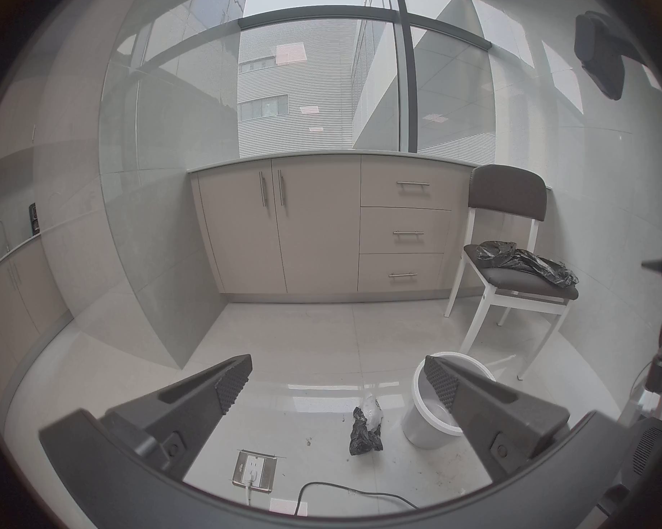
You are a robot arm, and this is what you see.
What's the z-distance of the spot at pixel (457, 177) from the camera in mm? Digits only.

710

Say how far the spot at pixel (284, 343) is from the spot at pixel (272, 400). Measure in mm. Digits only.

280

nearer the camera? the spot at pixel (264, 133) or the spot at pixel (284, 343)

spot at pixel (284, 343)

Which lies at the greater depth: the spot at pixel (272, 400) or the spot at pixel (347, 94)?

spot at pixel (347, 94)

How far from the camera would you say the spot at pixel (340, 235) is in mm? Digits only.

843

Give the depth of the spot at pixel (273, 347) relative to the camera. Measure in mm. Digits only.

786

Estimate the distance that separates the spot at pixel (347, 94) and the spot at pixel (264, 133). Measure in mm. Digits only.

611

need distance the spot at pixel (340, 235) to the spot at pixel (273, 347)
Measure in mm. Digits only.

594

